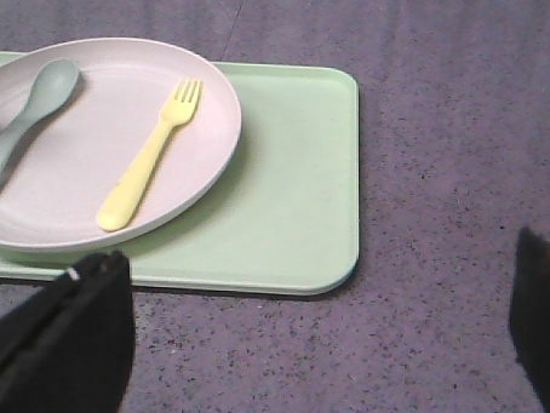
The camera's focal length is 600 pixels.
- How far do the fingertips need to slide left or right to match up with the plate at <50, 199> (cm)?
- Close to 18.6 centimetres left.
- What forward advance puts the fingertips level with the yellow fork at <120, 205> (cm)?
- Approx. 27.3 centimetres.
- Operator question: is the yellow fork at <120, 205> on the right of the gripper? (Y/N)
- N
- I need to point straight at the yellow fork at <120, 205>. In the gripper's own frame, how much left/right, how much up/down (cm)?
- It's 13.5 centimetres left and 12.6 centimetres down in the gripper's frame.
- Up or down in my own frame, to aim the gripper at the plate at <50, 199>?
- In the end effector's frame, pointing straight at the plate at <50, 199> requires the gripper to move down.
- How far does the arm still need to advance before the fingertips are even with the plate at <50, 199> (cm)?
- 28.1 centimetres or so.
